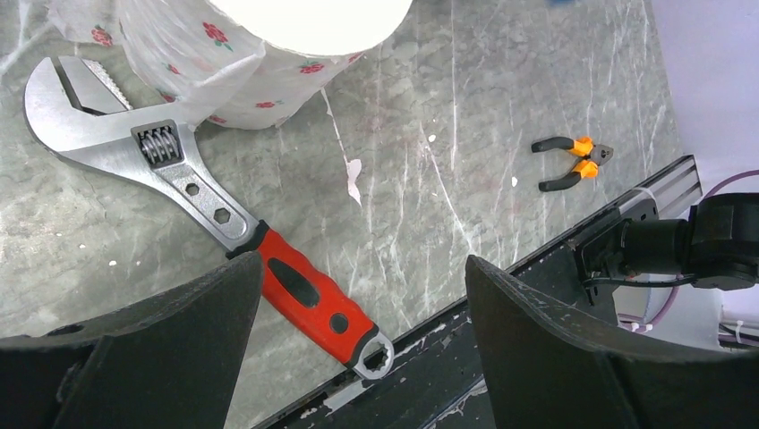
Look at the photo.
the wrench near (122, 140) lateral offset from jaws:
Left: 12.1 centimeters.
fingertips to the wrench near (122, 140) along approach axis:
6.6 centimeters.
